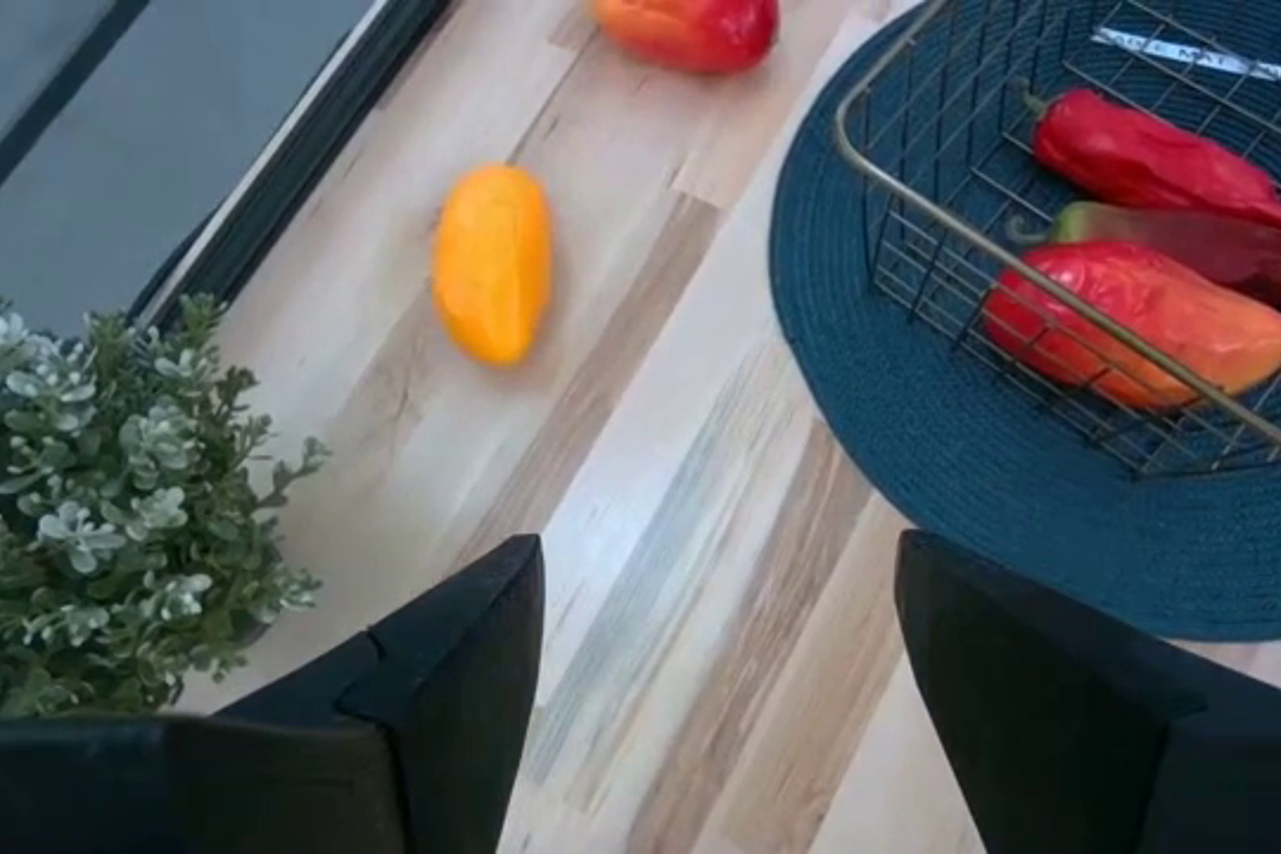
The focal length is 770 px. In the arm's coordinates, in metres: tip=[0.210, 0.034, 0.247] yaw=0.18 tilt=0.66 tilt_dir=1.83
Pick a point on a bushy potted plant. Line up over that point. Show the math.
Bushy potted plant: at (84, 570)
Going straight down, the gripper lands at: (711, 648)
Error right in the picture ≈ -0.175 m
Error up in the picture ≈ 0.016 m
Picture right, in the arm's axes = (cos(yaw), sin(yaw)) = (cos(0.18), sin(0.18)) = (0.984, 0.179)
Picture up, in the arm's axes = (-sin(yaw), cos(yaw)) = (-0.179, 0.984)
Move = error right * picture right + error up * picture up = -0.175 * (0.984, 0.179) + 0.016 * (-0.179, 0.984) = (-0.175, -0.016) m
New position = tip + move = (0.210, 0.034) + (-0.175, -0.016) = (0.035, 0.018) m
Distance to move = sqrt((-0.175)^2 + (-0.016)^2) = 0.176 m
Lined up before the move (within 0.02 m)? 0.176 >= 0.02, so no
